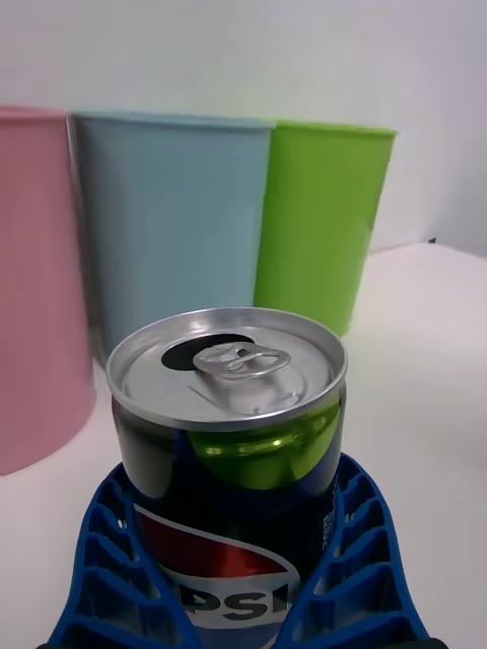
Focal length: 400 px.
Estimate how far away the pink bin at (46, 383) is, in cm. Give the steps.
Real span ≈ 22.5 cm
Edge pixels: (47, 111), (47, 454)
Span in pixels = 454 − 111 = 343 px
Depth = focal length × real span / span in pixels = 400 × 22.5 / 343 = 26.2 cm
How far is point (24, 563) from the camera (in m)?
0.221
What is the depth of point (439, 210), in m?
0.821
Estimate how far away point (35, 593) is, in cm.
20.7
